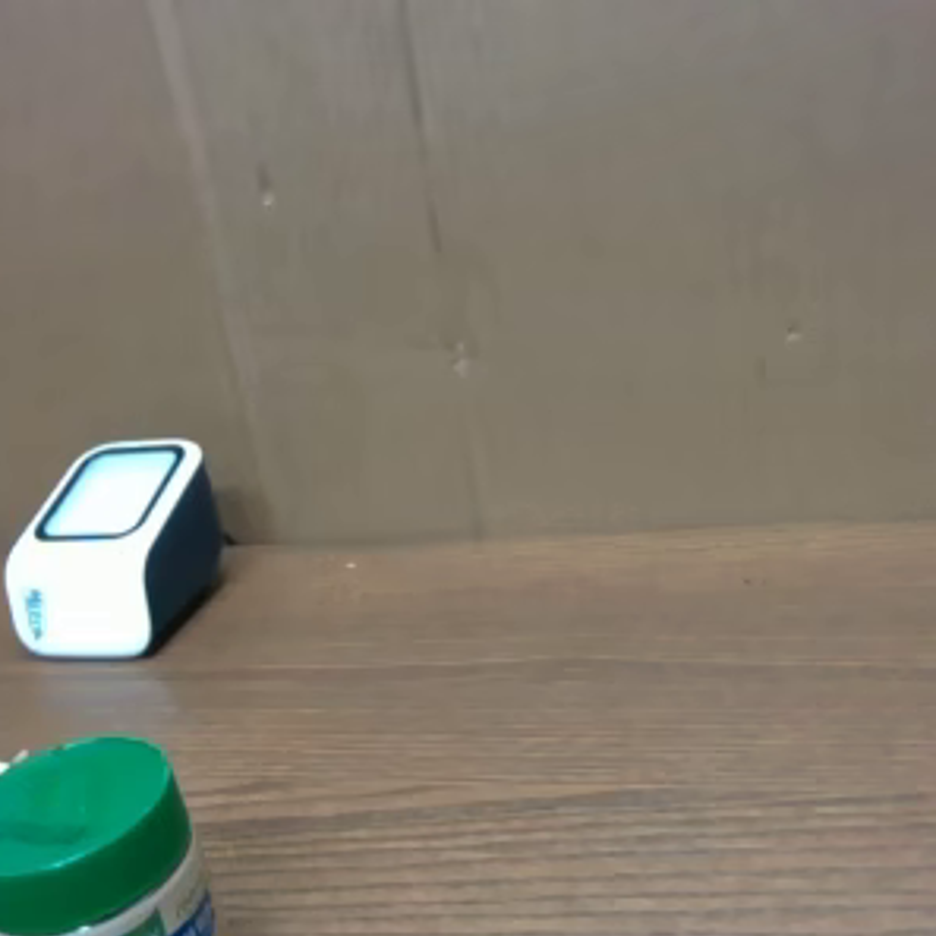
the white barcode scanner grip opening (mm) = 115
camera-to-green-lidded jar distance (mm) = 291
